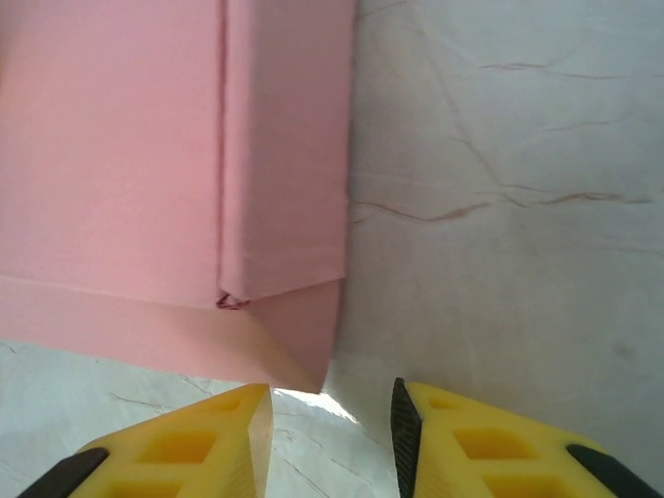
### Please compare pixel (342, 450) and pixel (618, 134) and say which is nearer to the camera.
pixel (618, 134)

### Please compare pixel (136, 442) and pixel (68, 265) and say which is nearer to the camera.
pixel (136, 442)

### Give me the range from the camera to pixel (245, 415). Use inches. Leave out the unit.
2.9

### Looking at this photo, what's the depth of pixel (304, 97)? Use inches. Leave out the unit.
2.9

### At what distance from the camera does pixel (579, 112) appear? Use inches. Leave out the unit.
3.0

